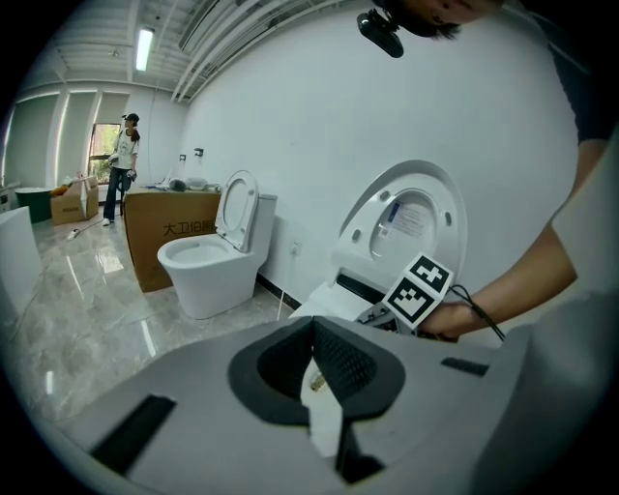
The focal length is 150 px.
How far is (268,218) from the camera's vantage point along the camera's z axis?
2.543ft

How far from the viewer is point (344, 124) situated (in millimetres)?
596

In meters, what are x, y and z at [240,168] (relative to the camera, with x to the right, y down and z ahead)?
(-0.593, -0.658, 1.077)

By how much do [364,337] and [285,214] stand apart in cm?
86.1

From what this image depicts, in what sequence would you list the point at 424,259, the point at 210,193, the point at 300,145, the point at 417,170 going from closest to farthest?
1. the point at 424,259
2. the point at 417,170
3. the point at 300,145
4. the point at 210,193

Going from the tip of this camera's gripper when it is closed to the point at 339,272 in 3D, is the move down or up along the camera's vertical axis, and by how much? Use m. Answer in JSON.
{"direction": "down", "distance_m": 0.039}

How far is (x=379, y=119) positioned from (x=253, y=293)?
1.300m

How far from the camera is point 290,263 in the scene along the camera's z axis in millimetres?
914

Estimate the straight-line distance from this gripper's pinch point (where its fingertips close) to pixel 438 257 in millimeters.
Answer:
449

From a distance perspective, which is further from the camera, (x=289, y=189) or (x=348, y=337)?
(x=289, y=189)

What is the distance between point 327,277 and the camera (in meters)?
0.527

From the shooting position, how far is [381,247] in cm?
50.5

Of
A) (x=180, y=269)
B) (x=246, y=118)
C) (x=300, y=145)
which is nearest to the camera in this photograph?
(x=180, y=269)

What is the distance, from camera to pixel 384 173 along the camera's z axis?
0.464m

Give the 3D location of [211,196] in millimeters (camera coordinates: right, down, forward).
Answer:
(-677, -340, 856)

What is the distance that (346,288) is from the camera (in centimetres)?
48.2

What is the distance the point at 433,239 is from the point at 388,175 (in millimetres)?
275

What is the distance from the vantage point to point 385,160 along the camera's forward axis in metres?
0.538

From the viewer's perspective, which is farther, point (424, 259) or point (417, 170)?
point (417, 170)

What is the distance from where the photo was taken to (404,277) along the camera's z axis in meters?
0.173

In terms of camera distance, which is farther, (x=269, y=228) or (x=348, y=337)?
(x=269, y=228)

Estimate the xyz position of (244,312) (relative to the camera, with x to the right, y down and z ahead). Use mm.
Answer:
(-420, 421, 831)

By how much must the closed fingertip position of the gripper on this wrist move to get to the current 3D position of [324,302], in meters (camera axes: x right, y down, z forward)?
(0.041, 0.144, 0.385)

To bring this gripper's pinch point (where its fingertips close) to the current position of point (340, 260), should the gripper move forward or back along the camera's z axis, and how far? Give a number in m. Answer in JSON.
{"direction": "forward", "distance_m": 0.381}

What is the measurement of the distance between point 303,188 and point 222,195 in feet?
1.691

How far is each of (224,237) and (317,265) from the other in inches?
23.44

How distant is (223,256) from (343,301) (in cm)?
59.9
